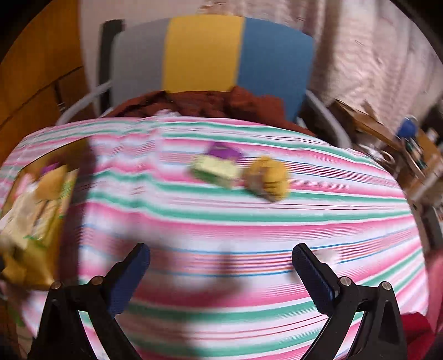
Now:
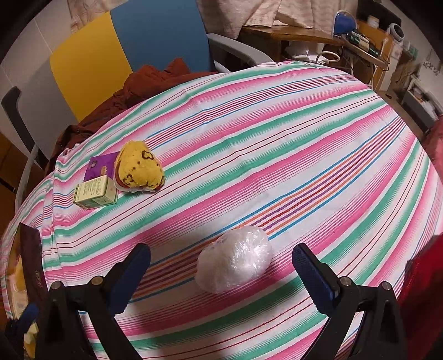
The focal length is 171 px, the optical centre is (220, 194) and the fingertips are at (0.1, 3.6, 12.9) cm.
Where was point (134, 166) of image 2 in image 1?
[281, 179]
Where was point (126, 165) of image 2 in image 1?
[275, 174]
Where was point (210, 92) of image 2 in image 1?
[316, 152]
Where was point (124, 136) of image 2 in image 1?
[243, 142]
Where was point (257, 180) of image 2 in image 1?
[332, 228]
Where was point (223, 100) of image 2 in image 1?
[322, 163]
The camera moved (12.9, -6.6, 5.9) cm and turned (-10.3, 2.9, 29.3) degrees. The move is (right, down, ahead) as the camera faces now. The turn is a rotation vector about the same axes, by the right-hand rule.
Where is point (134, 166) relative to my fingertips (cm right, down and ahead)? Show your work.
In image 1: (281, 179)
Lens distortion: too large to triangulate
Depth by eye ≈ 15.8 cm
Right of the camera ≈ -8.8 cm
Down from the camera ≈ -2.9 cm
Offset = (right, down, depth) − fingertips = (-8.8, -2.9, 15.8) − (0.1, 3.6, 12.9) = (-8.9, -6.5, 2.9) cm
Would the fingertips close on that exact spot? no
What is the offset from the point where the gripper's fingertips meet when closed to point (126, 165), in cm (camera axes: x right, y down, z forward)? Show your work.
In image 1: (275, 174)
Lens distortion: too large to triangulate
Depth by eye ≈ 15.9 cm
Right of the camera ≈ -9.8 cm
Down from the camera ≈ -3.1 cm
Offset = (right, down, depth) − fingertips = (-9.8, -3.1, 15.9) − (0.1, 3.6, 12.9) = (-9.9, -6.7, 3.0) cm
Would the fingertips close on that exact spot? no
